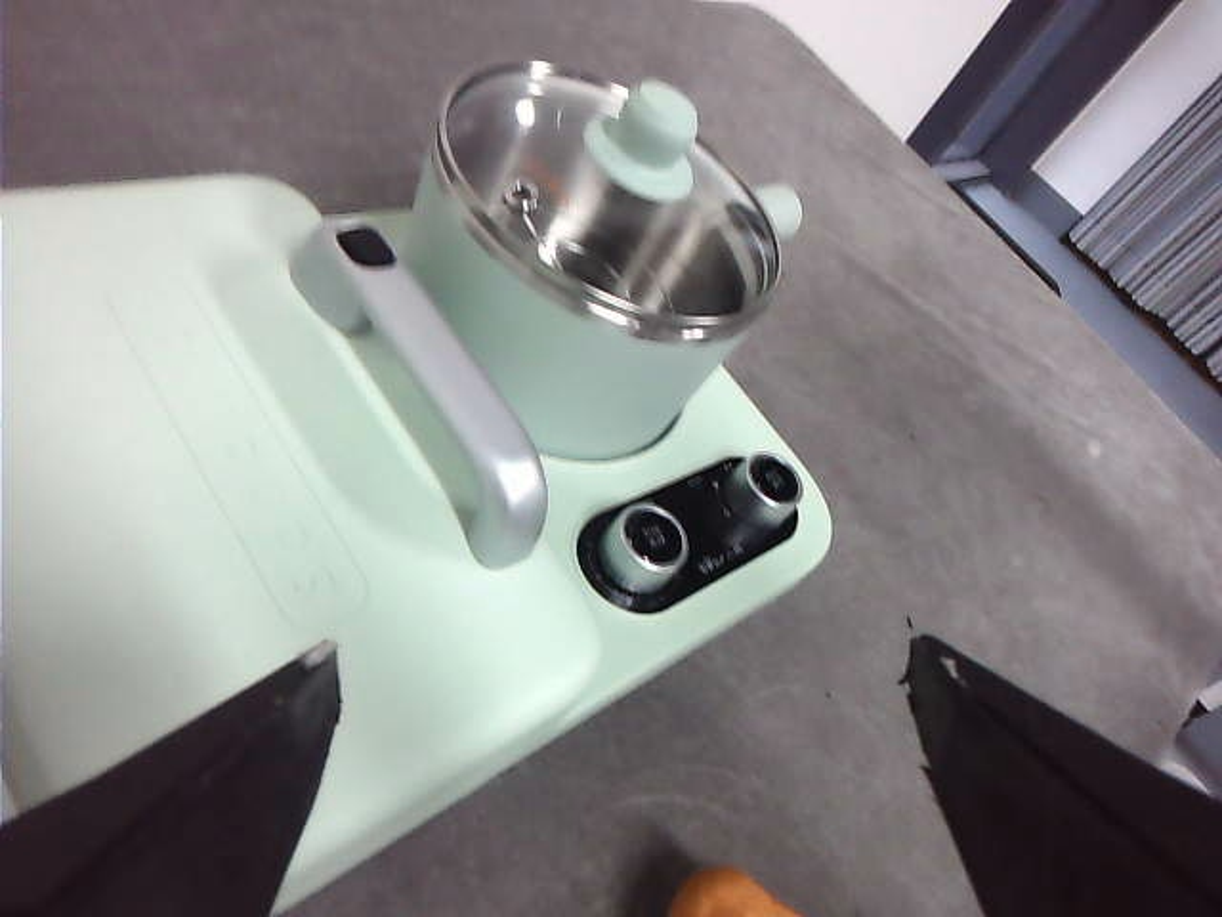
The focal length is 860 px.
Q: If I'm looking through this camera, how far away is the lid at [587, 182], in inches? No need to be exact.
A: 14 inches.
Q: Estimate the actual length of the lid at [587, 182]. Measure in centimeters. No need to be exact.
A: 15 centimeters end to end.
